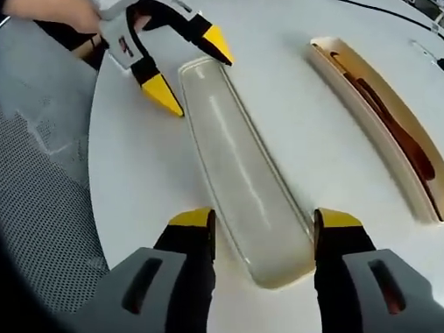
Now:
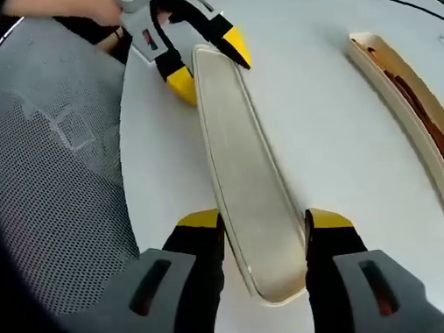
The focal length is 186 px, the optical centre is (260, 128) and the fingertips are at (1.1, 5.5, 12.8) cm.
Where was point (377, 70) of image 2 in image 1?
[338, 73]
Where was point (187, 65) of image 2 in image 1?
[162, 72]
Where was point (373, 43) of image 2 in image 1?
[336, 47]
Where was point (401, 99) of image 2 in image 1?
[362, 102]
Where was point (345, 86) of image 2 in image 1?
[304, 90]
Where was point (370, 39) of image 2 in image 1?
[332, 44]
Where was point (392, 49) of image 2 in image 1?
[356, 53]
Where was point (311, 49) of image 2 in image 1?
[271, 54]
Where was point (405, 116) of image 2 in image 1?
[367, 118]
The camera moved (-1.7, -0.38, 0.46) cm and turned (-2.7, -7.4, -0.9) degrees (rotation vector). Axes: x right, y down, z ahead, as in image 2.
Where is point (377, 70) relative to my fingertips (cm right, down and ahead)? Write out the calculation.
In image 1: (338, 73)
Lens distortion: too large to triangulate
Depth ≈ 15.5 cm
Right of the camera ≈ 11.9 cm
Down from the camera ≈ -5.9 cm
From the fingertips = (right, down, depth) - fingertips = (11.9, -5.9, 15.5) - (1.1, 5.5, 12.8) = (10.8, -11.4, 2.7) cm
Between the fingers? no
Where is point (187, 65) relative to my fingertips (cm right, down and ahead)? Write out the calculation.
In image 1: (162, 72)
Lens distortion: too large to triangulate
Depth ≈ 22.7 cm
Right of the camera ≈ -9.9 cm
Down from the camera ≈ -8.6 cm
From the fingertips = (right, down, depth) - fingertips = (-9.9, -8.6, 22.7) - (1.1, 5.5, 12.8) = (-11.0, -14.1, 9.9) cm
Between the fingers? no
